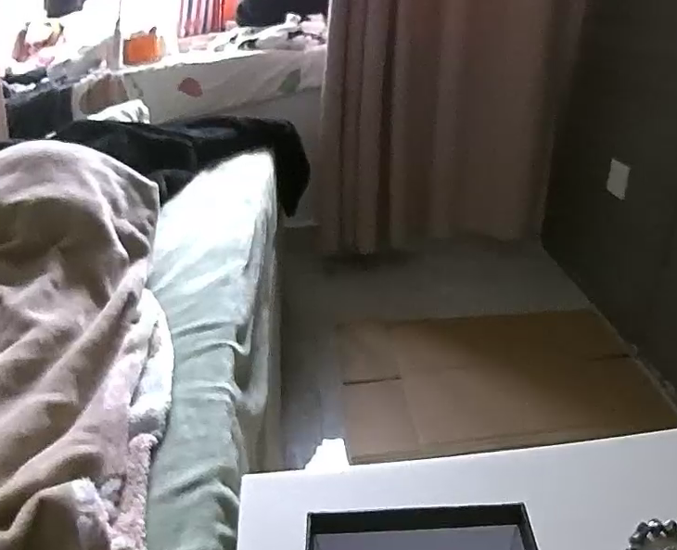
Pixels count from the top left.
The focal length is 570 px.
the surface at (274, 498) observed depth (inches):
13
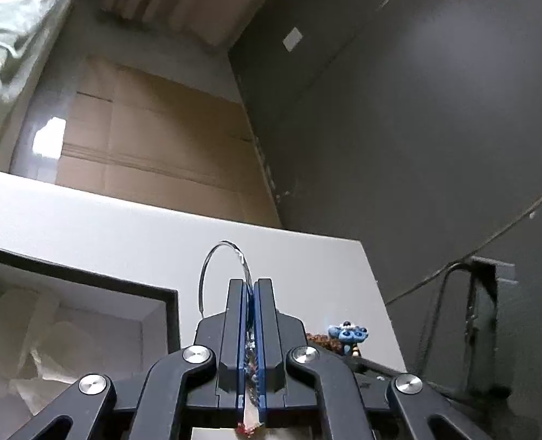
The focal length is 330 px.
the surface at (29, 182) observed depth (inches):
8
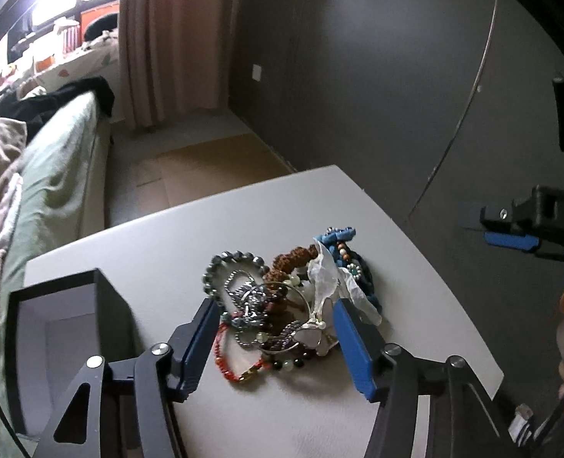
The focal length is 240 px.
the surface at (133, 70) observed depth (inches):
35
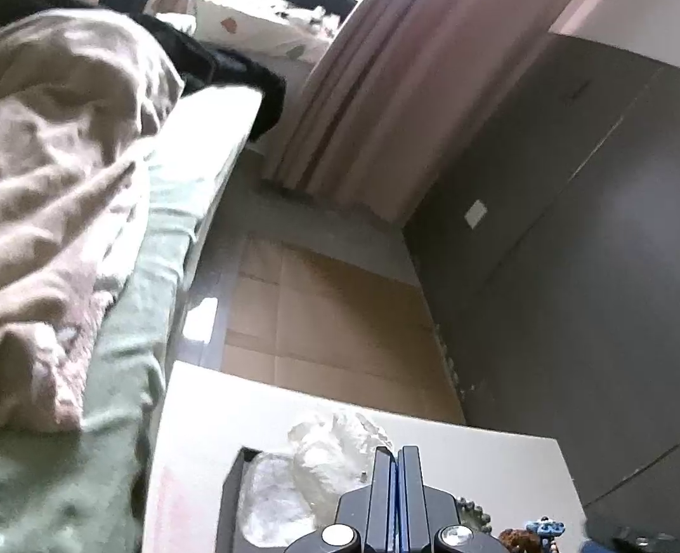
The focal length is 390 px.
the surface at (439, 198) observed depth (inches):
63
